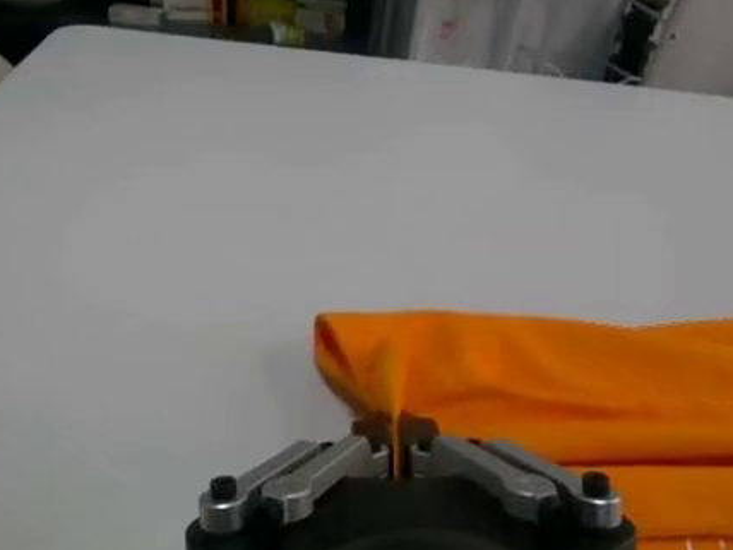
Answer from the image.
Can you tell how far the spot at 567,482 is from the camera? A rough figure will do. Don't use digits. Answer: Seventeen centimetres.
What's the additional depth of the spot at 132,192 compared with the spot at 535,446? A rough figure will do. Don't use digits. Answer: Ten centimetres.
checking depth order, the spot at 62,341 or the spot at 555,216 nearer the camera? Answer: The spot at 62,341.
